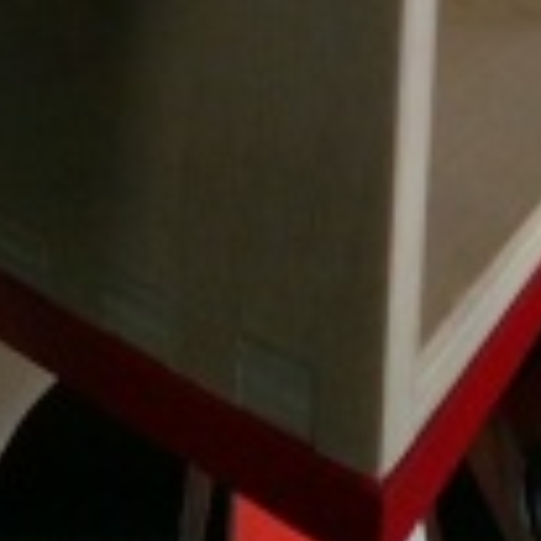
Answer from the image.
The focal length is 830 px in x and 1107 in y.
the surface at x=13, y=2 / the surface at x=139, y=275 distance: 0.022 meters
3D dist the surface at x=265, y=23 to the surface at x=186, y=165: 0.012 meters
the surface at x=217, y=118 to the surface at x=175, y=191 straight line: 0.007 meters
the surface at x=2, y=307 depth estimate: 0.085 meters
